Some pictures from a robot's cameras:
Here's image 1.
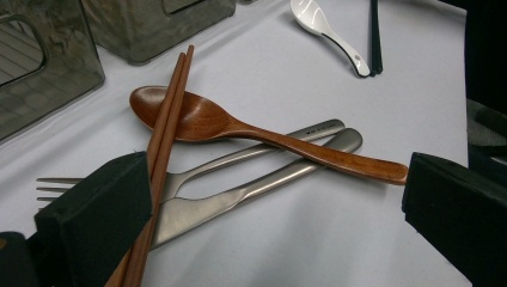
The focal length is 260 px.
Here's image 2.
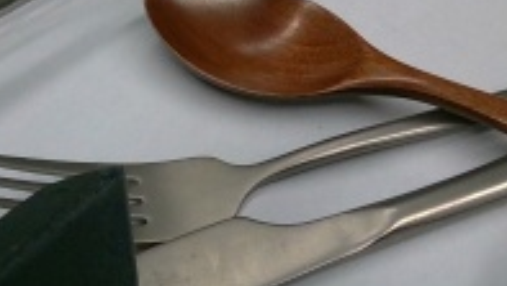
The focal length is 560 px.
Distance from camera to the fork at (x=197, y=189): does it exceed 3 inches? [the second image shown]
yes
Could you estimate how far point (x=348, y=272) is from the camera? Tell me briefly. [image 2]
Looking through the camera, point (x=348, y=272) is about 5.2 inches away.
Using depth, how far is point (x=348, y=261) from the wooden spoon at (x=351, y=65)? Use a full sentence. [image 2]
The segment joining point (x=348, y=261) and the wooden spoon at (x=351, y=65) has a length of 2.2 inches.
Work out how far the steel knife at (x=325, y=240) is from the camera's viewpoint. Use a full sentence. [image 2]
The range from the camera to the steel knife at (x=325, y=240) is 5.3 inches.
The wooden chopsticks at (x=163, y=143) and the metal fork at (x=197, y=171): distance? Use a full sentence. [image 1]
The estimated distance from the metal fork at (x=197, y=171) to the wooden chopsticks at (x=163, y=143) is 1.0 inches.
